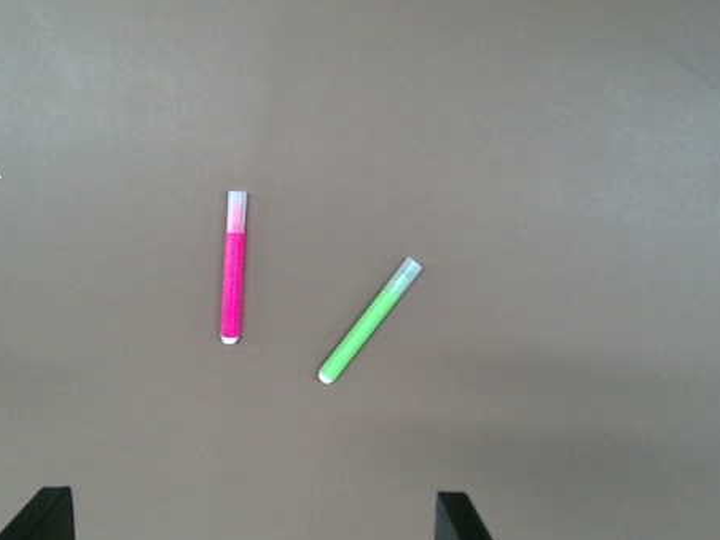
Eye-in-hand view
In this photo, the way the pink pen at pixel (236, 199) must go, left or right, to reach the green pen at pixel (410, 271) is right.
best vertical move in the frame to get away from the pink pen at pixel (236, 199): down
